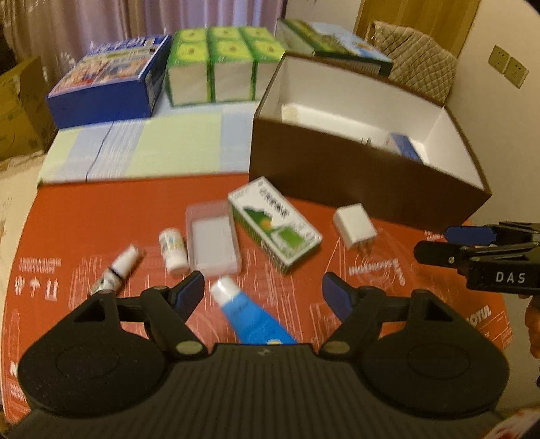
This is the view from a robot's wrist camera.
The surface at (233, 340) and the surface at (207, 22): distance?
A: 78.6cm B: 41.2cm C: 21.6cm D: 149.8cm
D: 149.8cm
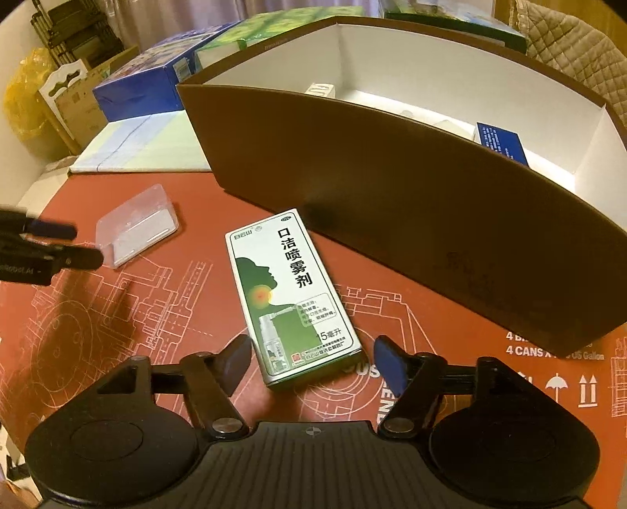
The surface at (154, 355) and the surface at (434, 367): distance?
A: 11.6cm B: 19.3cm
B: 19.3cm
